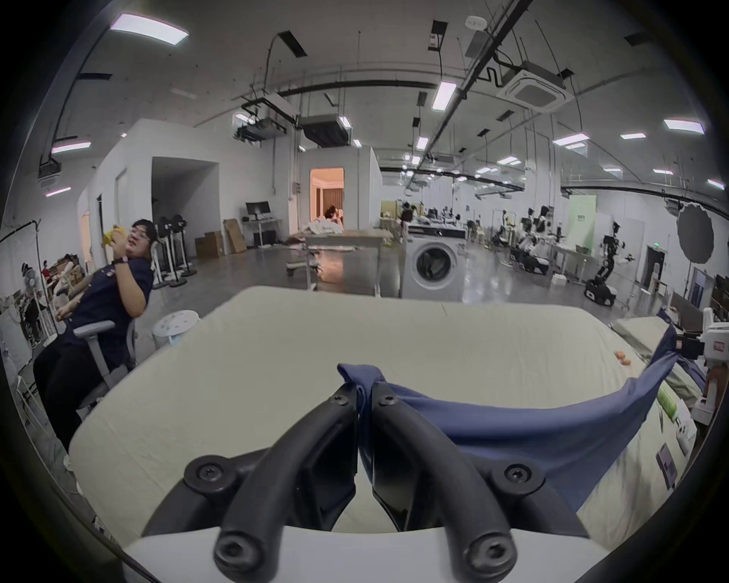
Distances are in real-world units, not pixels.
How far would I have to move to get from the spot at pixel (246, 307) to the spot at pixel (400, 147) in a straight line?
8.588 m
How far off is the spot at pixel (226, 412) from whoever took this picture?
0.359 m
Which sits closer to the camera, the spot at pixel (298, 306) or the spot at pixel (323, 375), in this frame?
the spot at pixel (323, 375)
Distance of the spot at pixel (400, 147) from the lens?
7.039 m
